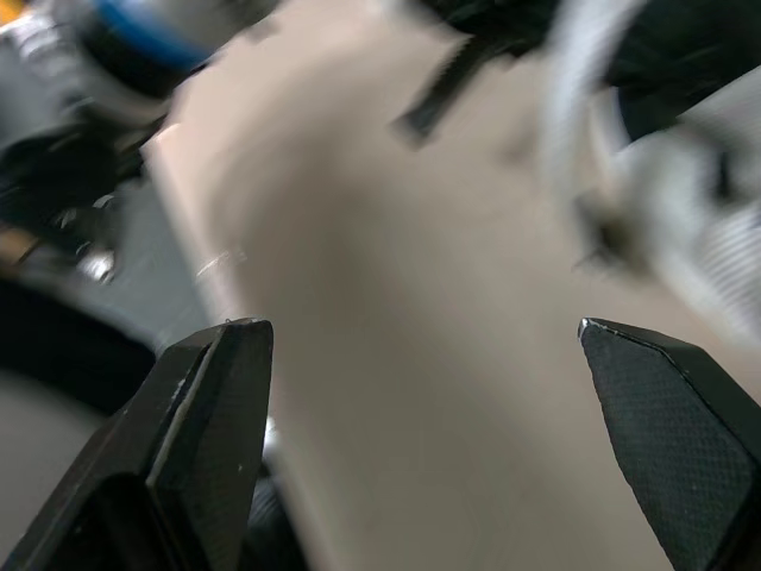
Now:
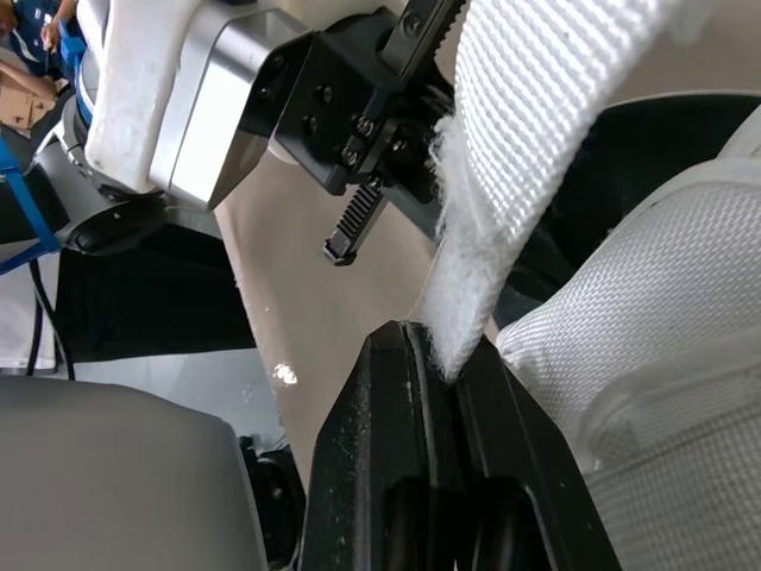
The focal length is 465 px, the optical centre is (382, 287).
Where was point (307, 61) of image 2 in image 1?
out of view
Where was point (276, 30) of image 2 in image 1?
out of view
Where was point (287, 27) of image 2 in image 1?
out of view
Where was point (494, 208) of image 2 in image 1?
moved
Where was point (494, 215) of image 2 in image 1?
moved
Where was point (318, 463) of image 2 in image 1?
on the gripper
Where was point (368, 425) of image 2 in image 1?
on the gripper
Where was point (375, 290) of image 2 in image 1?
[429, 226]
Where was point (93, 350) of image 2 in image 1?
out of view
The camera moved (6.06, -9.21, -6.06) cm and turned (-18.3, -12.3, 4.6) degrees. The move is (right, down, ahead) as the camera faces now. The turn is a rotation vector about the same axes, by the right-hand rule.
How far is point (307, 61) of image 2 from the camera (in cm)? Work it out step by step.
In image 1: out of view, so can't triangulate
Depth ≈ 11.5 cm
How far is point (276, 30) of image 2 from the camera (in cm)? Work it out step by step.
In image 1: out of view, so can't triangulate
Depth ≈ 9.7 cm
